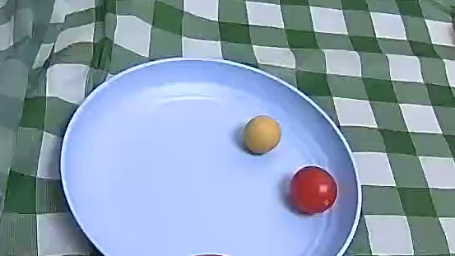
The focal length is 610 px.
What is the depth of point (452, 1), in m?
0.608
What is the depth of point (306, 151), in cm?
44.0
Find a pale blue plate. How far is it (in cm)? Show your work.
Pixel: (161, 184)
Opposite edges: (61, 167), (357, 177)
Size in the image = √((357 − 61)² + (177 − 167)²) = 296 px
Physical size ≈ 19.8 cm
Distance = focal length × physical size / size in the image = 610 × 19.8 / 296 = 40.8 cm
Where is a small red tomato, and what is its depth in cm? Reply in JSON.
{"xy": [312, 184], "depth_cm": 40.3}
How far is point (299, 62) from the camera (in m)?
0.512
